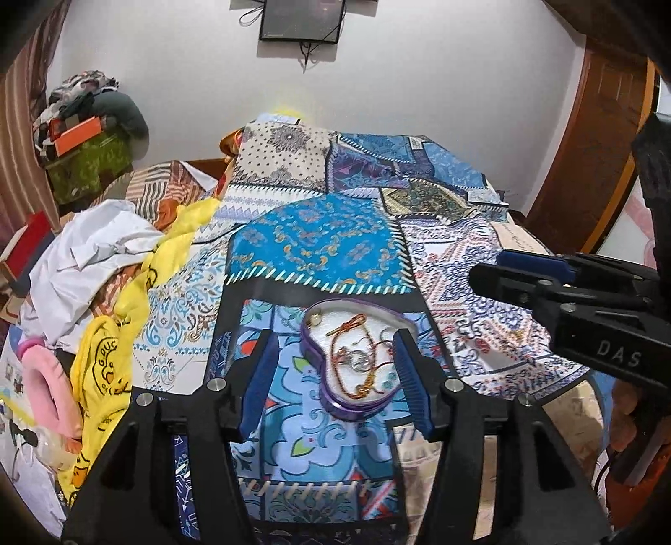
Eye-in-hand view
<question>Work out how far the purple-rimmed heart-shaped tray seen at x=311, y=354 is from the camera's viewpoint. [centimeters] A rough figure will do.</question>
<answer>Around 20 cm.</answer>
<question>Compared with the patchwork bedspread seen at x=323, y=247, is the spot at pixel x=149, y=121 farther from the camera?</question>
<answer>Yep</answer>
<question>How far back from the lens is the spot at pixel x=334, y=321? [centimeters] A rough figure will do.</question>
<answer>Estimated at 23 cm.</answer>
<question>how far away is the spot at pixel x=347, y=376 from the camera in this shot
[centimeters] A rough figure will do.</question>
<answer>Its depth is about 18 cm.</answer>
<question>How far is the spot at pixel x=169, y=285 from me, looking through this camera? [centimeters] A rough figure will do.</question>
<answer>I'd say 25 cm.</answer>
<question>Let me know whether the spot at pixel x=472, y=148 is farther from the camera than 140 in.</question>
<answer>Nope</answer>
